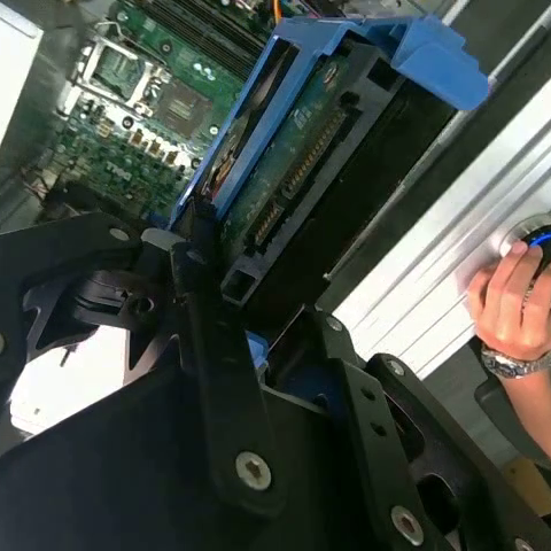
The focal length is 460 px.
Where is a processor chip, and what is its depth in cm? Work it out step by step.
Pixel: (183, 108)
Edges: (162, 97), (201, 121)
Apparent size = sqrt((201 - 162)**2 + (121 - 97)**2) = 46 px
True size ~ 4.1 cm
Distance = focal length * true size / apparent size = 460 * 4.1 / 46 = 41.0 cm
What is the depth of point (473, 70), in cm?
9.4
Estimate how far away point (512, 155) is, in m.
0.452
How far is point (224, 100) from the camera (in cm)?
41.2
